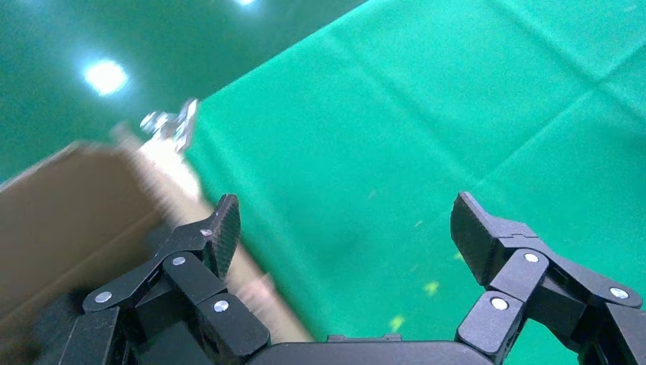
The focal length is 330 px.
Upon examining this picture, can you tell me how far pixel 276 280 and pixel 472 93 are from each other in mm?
386

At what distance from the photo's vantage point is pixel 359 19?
51.0 centimetres

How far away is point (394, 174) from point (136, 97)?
0.37 m

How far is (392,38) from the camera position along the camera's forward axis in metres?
0.51

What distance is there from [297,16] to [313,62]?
8.6 centimetres

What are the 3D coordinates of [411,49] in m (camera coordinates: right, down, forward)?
(0.134, -0.209, 0.503)

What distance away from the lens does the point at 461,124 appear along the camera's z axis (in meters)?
0.47

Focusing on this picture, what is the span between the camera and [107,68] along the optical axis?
1.510ft

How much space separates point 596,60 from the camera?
0.52 metres

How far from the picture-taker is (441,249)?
42.3 cm

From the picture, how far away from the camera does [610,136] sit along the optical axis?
0.48 meters

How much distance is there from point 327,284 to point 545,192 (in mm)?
323

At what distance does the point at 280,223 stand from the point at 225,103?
18.6 cm

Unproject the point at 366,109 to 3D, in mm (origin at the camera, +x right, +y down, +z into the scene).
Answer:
(61, -109, 471)

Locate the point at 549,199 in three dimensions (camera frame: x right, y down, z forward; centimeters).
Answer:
(31.0, 1.8, 45.1)

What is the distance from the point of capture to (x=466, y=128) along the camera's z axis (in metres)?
0.47

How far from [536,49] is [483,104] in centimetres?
14.4

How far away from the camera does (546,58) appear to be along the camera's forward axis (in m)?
0.52
